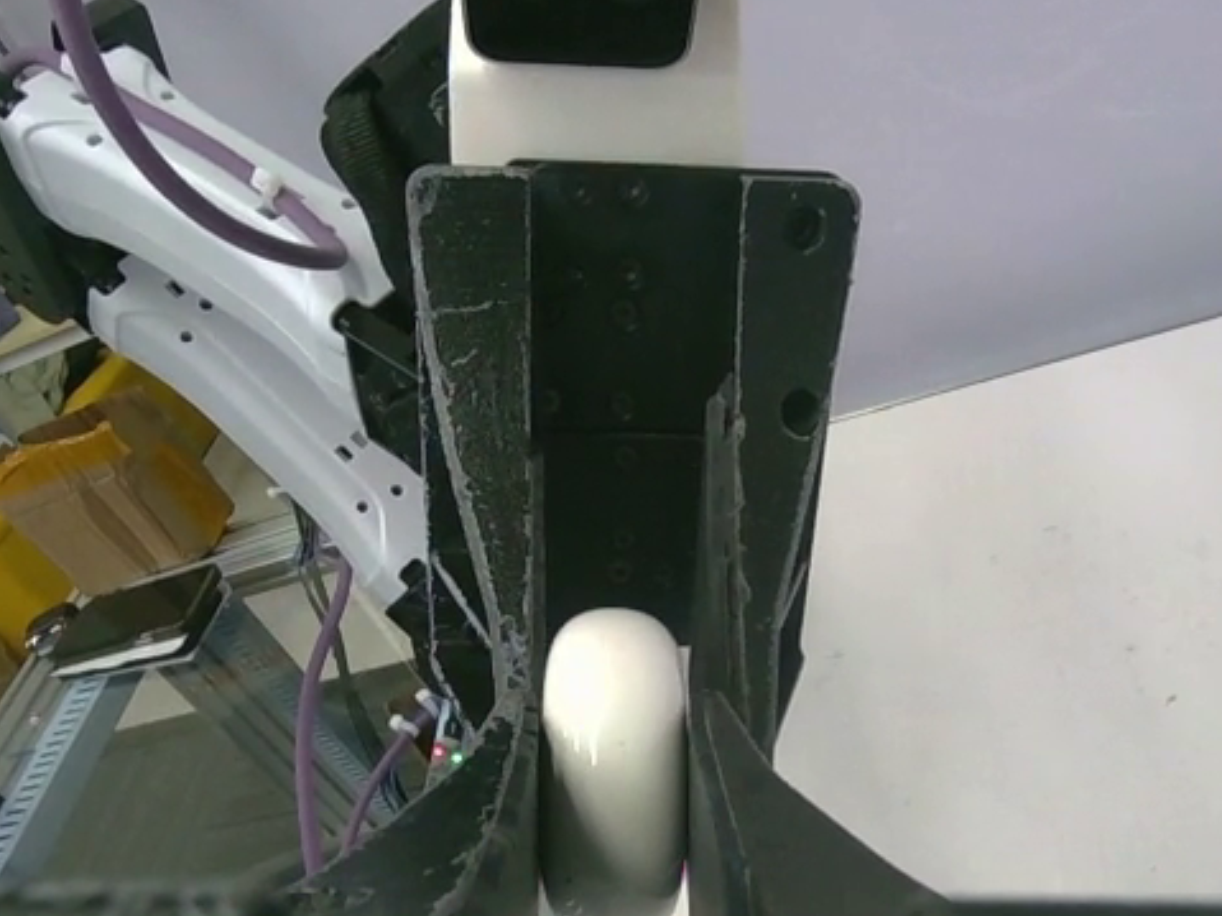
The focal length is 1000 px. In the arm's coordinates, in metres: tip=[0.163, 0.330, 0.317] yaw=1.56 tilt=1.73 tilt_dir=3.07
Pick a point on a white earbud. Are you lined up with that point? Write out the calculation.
White earbud: pixel (616, 700)
Spot straight below the gripper: (619, 711)
Gap right in the picture ≈ 0.005 m
Gap up in the picture ≈ -0.013 m
Picture right, in the arm's axes = (cos(yaw), sin(yaw)) = (cos(1.56), sin(1.56)) = (0.011, 1.000)
Picture up, in the arm's axes = (-sin(yaw), cos(yaw)) = (-1.000, 0.011)
Move = gap right × picture right + gap up × picture up = 0.005 × (0.011, 1.000) + (-0.013) × (-1.000, 0.011) = (0.013, 0.005) m
Target = tip + move = (0.163, 0.330) + (0.013, 0.005) = (0.176, 0.335) m
Distance to move = √(0.013² + 0.005²) = 0.014 m
Lined up (within 0.02 m)? 0.014 < 0.02, so yes
